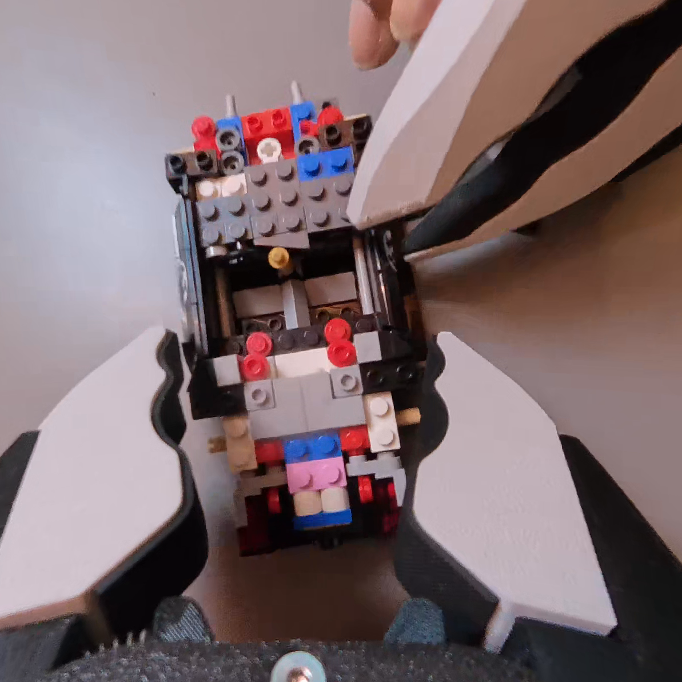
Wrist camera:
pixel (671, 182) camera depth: 15.9 cm
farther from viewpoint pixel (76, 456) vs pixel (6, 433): Pixel (6, 433)
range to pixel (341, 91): 16.9 cm
